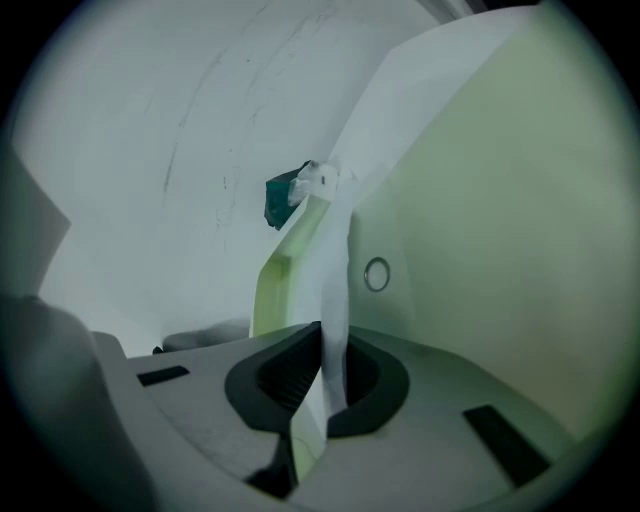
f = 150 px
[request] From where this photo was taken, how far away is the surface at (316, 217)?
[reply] 18.0 cm
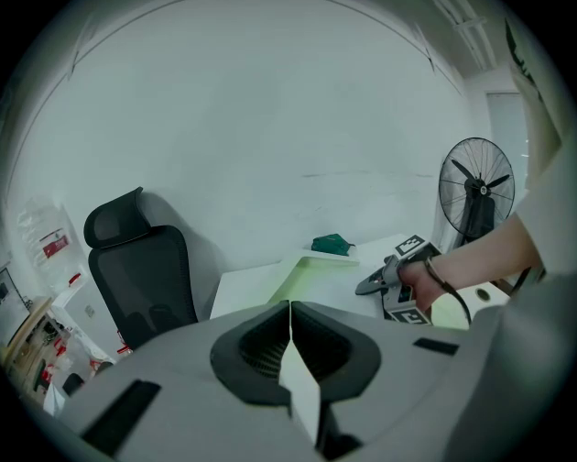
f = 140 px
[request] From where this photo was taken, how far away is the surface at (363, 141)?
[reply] 49.3 cm
